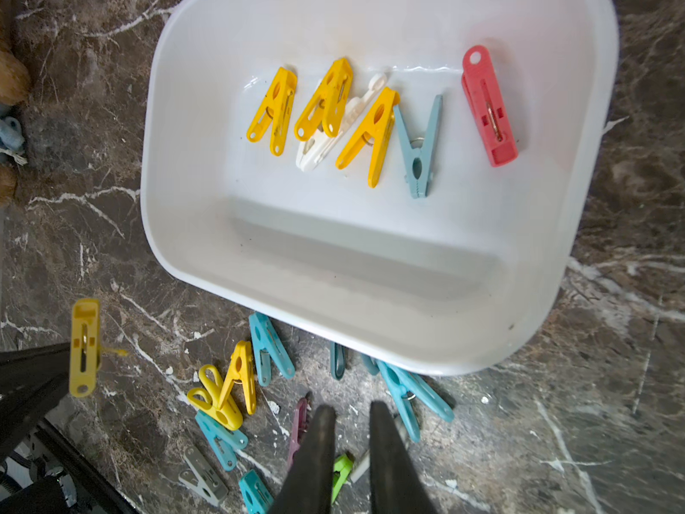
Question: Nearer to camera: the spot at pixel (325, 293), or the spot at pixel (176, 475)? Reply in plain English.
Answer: Looks like the spot at pixel (325, 293).

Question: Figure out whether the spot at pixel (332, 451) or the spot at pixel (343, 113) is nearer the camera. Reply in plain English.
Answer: Pretty sure it's the spot at pixel (332, 451).

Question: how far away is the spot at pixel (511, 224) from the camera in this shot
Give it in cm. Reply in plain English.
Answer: 15.8 cm, roughly.

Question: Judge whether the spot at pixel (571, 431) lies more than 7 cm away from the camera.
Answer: yes

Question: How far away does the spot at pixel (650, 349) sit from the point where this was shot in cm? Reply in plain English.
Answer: Close to 14.0 cm.

